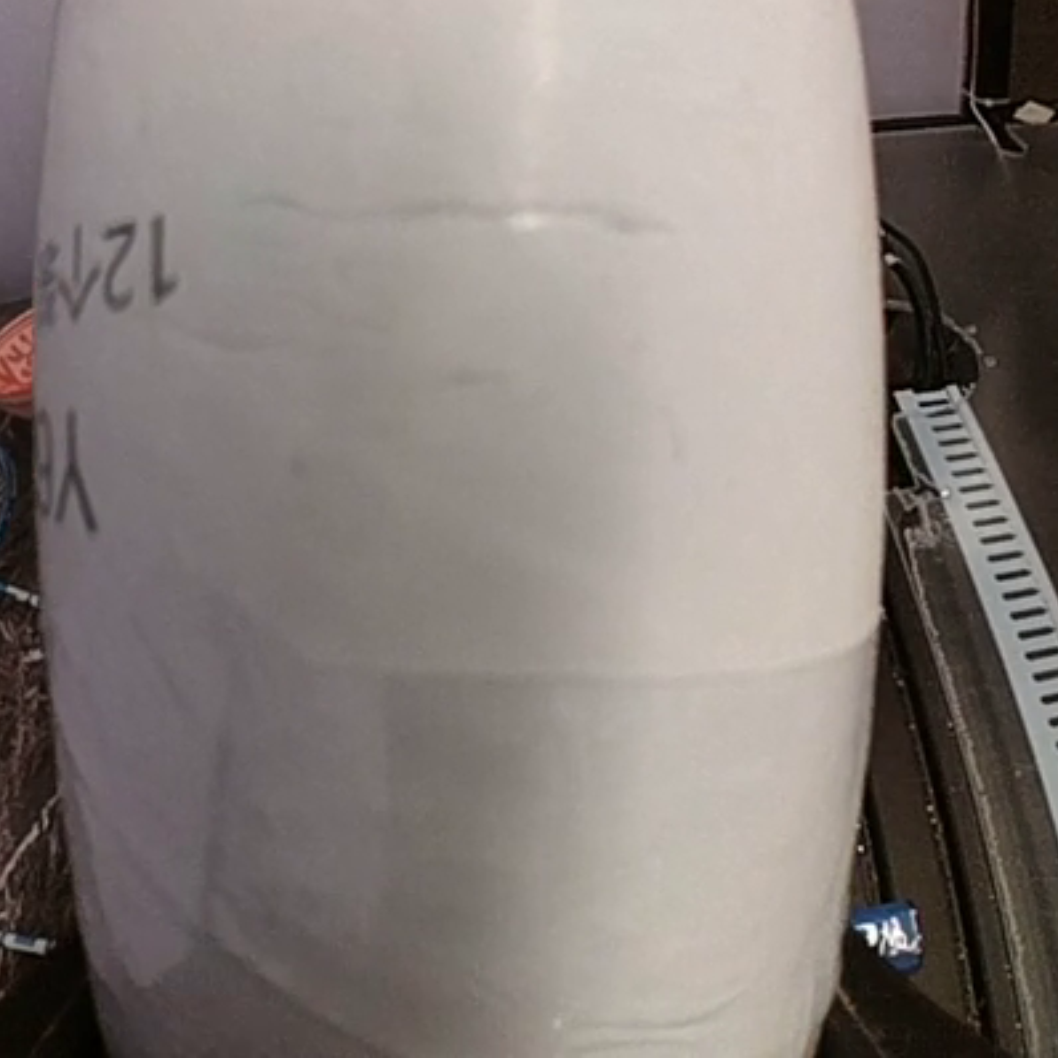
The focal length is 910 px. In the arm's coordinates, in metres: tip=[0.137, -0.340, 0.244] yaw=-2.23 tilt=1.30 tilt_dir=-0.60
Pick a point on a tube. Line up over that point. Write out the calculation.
Tube: at (445, 447)
Going straight down, the gripper lands at: (456, 906)
Gap right in the picture: about 0.013 m
Gap up in the picture: about -0.004 m
Picture right, in the arm's axes = (cos(yaw), sin(yaw)) = (cos(-2.23), sin(-2.23)) = (-0.612, -0.790)
Picture up, in the arm's axes = (-sin(yaw), cos(yaw)) = (0.790, -0.612)
Move = gap right * picture right + gap up * picture up = 0.013 * (-0.612, -0.790) + (-0.004) * (0.790, -0.612) = (-0.011, -0.008) m
Target = tip + move = (0.137, -0.340) + (-0.011, -0.008) = (0.126, -0.348) m
Length of the move = sqrt((-0.011)^2 + (-0.008)^2) = 0.014 m
Lined up to begin with (within 0.02 m)? 0.014 < 0.02, so yes
